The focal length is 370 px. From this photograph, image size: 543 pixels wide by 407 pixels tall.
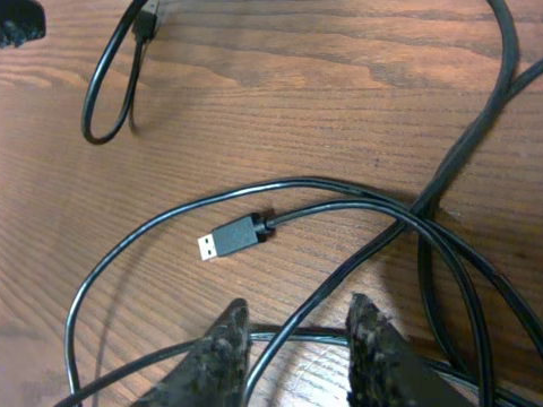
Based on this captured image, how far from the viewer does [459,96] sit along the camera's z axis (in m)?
0.147

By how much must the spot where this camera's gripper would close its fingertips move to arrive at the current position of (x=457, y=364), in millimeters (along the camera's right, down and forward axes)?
(59, 21, 27)

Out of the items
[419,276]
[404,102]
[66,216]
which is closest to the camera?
[419,276]

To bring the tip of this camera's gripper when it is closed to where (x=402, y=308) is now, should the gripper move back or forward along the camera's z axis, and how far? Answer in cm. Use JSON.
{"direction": "forward", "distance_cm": 4.3}

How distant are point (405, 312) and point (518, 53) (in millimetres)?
112

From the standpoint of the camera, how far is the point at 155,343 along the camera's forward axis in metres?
0.197

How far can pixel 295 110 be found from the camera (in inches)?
7.46

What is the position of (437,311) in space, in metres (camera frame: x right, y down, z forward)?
(0.060, 0.039, 0.129)

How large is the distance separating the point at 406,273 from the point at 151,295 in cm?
13.9

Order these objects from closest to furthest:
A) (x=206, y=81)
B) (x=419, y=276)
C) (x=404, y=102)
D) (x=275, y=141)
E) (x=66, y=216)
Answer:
(x=419, y=276) → (x=404, y=102) → (x=275, y=141) → (x=206, y=81) → (x=66, y=216)

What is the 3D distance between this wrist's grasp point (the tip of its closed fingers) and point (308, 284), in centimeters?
6.6

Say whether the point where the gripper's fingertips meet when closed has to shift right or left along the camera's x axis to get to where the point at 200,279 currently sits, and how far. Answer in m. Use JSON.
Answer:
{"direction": "left", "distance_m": 0.041}

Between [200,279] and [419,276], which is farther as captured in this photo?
[200,279]

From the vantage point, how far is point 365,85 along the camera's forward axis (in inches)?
6.75

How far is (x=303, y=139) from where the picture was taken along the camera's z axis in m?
0.182

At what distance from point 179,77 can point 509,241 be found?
0.704 feet

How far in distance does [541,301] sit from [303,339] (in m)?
0.088

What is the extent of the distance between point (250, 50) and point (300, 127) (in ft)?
0.226

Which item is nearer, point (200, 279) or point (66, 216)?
point (200, 279)

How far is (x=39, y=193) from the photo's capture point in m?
0.302

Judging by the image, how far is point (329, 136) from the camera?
0.573 ft

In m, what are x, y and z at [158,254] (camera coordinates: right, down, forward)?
(-0.064, 0.029, 0.213)

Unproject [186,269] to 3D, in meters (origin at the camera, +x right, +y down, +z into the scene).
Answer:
(-0.045, 0.035, 0.199)

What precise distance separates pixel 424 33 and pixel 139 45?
20.4cm

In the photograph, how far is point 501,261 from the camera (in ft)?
0.406

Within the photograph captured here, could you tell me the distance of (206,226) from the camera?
0.200 m

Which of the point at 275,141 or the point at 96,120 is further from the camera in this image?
the point at 96,120
